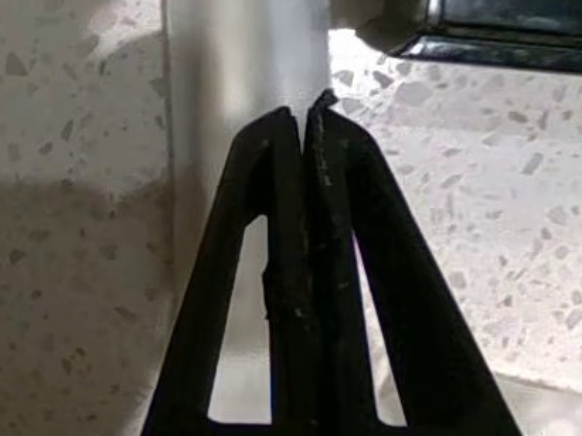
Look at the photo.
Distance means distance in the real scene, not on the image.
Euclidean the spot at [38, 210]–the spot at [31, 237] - 0.7 centimeters
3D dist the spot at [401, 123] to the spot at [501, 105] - 2.3 centimeters
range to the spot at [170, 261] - 21.4 centimeters
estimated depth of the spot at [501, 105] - 21.4 centimeters
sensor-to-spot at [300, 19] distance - 19.7 centimeters
